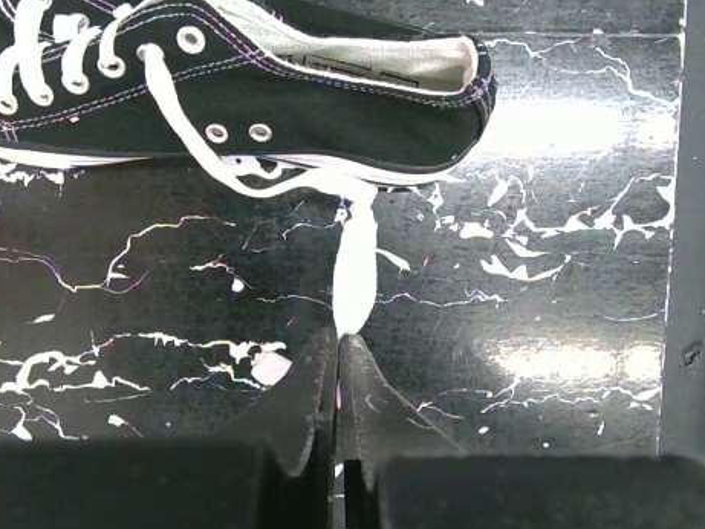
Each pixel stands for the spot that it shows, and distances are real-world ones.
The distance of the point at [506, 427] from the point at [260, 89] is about 7 inches.
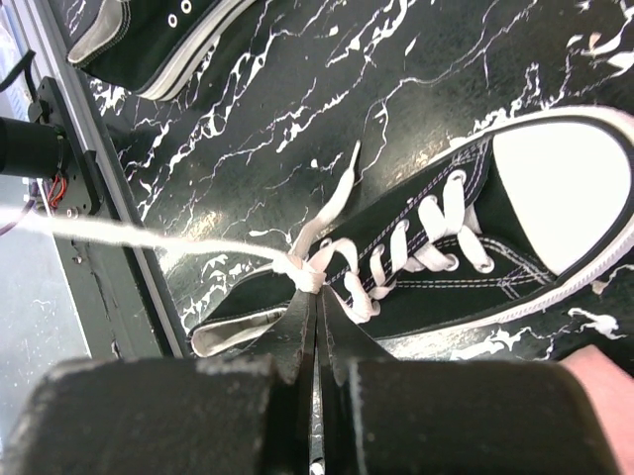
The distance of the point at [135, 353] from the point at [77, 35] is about 15 inches.
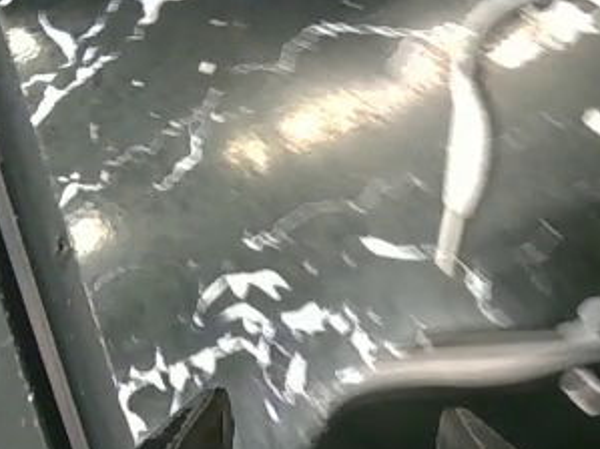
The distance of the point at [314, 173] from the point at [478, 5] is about 3 inches.
